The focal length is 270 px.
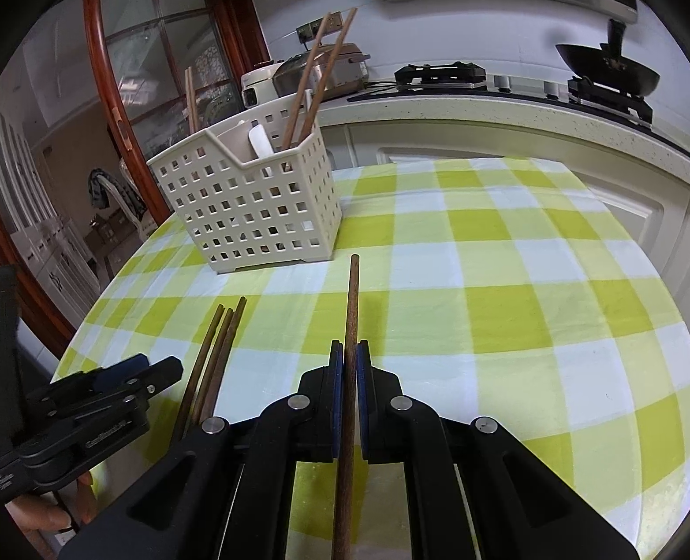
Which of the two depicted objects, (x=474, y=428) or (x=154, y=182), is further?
(x=154, y=182)

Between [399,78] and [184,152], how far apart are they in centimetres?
61.3

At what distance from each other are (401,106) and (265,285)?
15.52 inches

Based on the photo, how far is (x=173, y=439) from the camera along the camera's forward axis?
14.1 centimetres

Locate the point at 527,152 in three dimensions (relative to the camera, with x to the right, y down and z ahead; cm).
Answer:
(30.1, -21.5, 34.2)

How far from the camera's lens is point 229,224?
9.04 inches

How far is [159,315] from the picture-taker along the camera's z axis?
25.6 cm

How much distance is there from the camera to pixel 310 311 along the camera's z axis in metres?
0.208

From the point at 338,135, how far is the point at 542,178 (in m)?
0.439

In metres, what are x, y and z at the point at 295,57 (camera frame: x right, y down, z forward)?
(-0.166, -0.734, 0.664)

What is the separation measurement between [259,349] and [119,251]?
447.9 cm

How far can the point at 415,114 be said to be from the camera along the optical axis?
1.326 ft

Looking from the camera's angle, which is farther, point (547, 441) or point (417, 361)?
point (417, 361)

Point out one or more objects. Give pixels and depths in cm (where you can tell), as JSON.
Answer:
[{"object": "single chopstick", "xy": [353, 296], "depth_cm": 15.9}, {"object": "black wok", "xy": [611, 76]}, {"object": "white spoon", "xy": [261, 142], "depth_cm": 22.1}, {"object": "cream perforated utensil basket", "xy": [259, 204], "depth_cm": 21.1}, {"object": "kitchen counter", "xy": [501, 116], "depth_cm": 31.7}]

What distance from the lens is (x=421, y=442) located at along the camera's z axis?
62 mm

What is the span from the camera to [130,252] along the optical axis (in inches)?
110.32

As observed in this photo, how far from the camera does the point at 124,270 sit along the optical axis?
398 millimetres

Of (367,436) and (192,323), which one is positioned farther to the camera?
(192,323)
